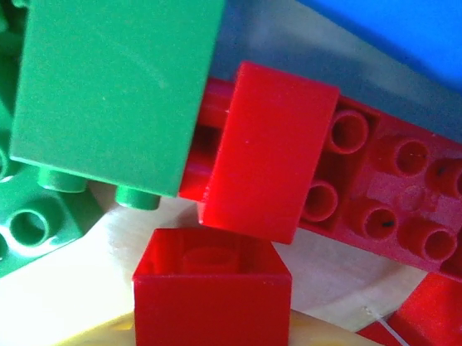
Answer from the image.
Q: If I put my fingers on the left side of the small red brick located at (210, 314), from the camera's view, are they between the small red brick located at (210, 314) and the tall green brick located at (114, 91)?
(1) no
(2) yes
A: 2
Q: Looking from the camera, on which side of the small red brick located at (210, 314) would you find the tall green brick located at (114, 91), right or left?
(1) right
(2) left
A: 2
